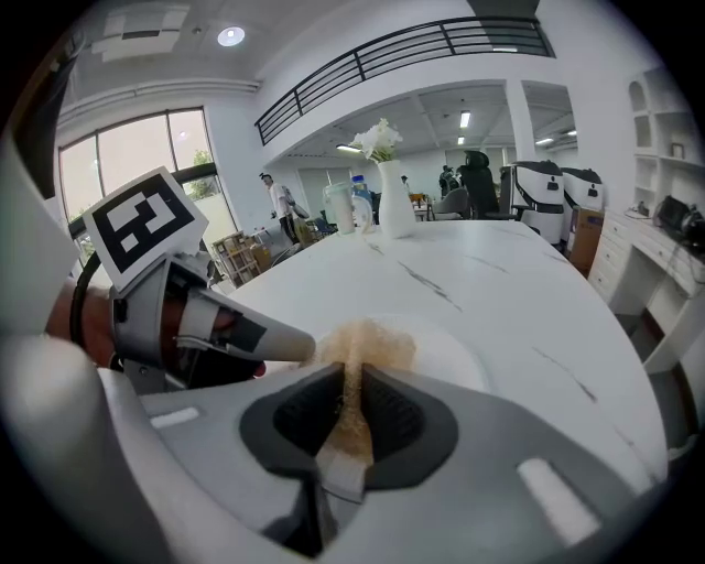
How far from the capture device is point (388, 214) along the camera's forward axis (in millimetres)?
426

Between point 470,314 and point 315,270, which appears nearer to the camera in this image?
point 470,314

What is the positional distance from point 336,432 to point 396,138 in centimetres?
48.3

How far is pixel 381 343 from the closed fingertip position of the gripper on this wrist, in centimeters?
3.1

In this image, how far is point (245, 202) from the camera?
3.535 metres

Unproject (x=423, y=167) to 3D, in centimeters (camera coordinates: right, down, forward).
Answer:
(259.5, -417.5, 513.0)

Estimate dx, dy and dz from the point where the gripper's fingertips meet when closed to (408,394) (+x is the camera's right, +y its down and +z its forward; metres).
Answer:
(0.032, -0.002, -0.043)

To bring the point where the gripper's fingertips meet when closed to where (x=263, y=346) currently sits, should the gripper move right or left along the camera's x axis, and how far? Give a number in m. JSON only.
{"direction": "left", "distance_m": 0.057}

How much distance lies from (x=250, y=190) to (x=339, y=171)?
3.342m

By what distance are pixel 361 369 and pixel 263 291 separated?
31.6 centimetres

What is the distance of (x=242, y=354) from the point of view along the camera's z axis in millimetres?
98

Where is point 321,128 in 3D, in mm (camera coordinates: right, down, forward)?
(-632, -3053, 2576)

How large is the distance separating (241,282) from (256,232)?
171.9 cm

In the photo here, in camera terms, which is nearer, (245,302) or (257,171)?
(245,302)

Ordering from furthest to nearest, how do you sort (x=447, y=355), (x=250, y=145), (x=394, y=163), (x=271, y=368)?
(x=250, y=145), (x=394, y=163), (x=271, y=368), (x=447, y=355)

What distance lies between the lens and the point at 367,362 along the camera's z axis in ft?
0.351

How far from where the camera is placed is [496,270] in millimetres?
216

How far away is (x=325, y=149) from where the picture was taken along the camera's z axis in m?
4.309

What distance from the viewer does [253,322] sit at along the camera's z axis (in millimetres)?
104

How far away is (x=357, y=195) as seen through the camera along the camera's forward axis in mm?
514

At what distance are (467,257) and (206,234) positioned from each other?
15.795ft

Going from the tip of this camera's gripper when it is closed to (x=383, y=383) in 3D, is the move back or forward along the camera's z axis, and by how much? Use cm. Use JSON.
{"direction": "back", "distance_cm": 3.0}

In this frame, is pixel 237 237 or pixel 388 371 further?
pixel 237 237

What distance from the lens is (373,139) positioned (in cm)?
30.7

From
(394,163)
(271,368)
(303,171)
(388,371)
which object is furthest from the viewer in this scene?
(303,171)

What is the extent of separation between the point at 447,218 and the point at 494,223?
1.760 m

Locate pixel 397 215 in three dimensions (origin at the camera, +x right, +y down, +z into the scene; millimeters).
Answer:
(118, -177, 417)
